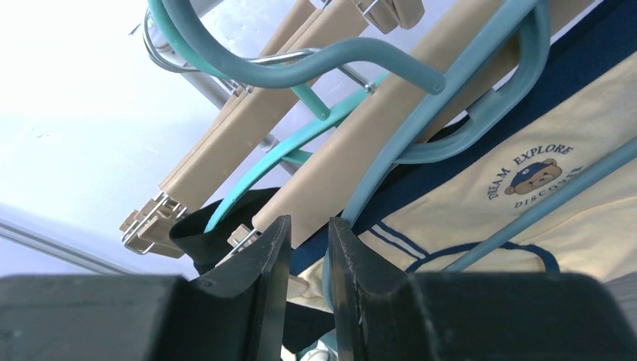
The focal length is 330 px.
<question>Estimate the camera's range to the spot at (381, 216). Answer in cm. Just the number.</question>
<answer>17.7</answer>
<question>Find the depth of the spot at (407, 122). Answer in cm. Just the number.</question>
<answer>12.5</answer>
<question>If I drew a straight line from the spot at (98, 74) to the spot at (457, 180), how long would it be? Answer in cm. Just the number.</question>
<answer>56.6</answer>
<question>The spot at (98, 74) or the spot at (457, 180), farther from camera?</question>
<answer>spot at (98, 74)</answer>
